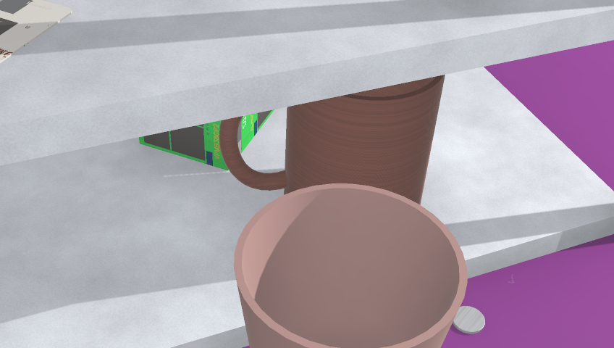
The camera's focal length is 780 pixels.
Q: the point at (x=129, y=148) or the point at (x=363, y=281) nearer to camera
A: point at (x=363, y=281)
Q: Tell me whether the point at (x=367, y=271) is closer to the camera than the coin at (x=469, y=320). (Y/N)
A: Y
Q: What's the camera's distance to the point at (x=326, y=271) in mm? Leave out the unit.
A: 357
Q: What's the z-distance of the point at (x=591, y=201) from the camera in mm? Leave out the unit.
A: 479
Q: What's the depth of the point at (x=184, y=56) in this frame in mm? Leave out the unit.
A: 308
Q: Tell me how far into the scene the point at (x=192, y=46) sits, measured from the camera. Measure in mm. Leave out the unit.
A: 314
